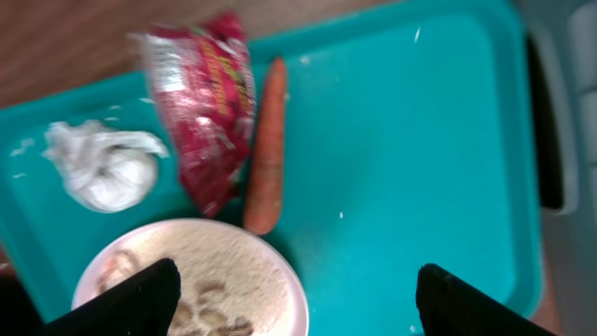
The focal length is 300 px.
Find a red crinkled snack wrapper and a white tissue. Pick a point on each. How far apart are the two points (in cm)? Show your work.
Red crinkled snack wrapper: pixel (196, 57), depth ≈ 20.1 cm
White tissue: pixel (104, 162), depth ≈ 21.5 cm
Offset across the image ≈ 9.9 cm
Depth offset = 21.5 - 20.1 = 1.4 cm
Straight-line distance = sqrt(offset across the image^2 + depth offset^2) = sqrt(9.9^2 + 1.4^2) = 10.0 cm
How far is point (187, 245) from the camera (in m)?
0.247
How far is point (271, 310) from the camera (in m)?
0.267
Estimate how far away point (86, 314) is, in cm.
6.0
